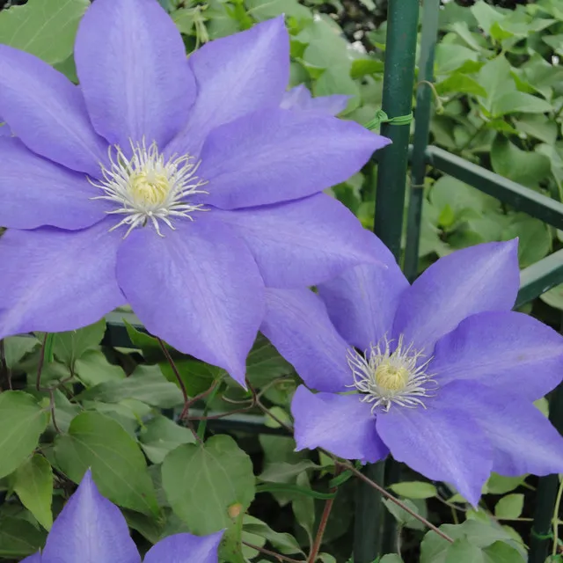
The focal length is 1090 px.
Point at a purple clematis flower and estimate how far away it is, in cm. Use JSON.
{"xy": [313, 103], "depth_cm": 47.7}
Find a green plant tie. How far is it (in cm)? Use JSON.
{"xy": [388, 120], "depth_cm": 46.3}
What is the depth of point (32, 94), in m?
0.392
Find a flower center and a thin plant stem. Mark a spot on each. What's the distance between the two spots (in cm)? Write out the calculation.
Flower center: at (149, 186), depth ~ 39.4 cm
Thin plant stem: at (396, 500), depth ~ 49.2 cm
Offset in the image plane ~ 16.6 cm
Depth offset = 49.2 - 39.4 = 9.8 cm
Distance = sqrt(offset in the image plane**2 + depth offset**2) = sqrt(16.6**2 + 9.8**2) = 19.3 cm
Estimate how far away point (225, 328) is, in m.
0.363
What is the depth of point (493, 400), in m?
0.425
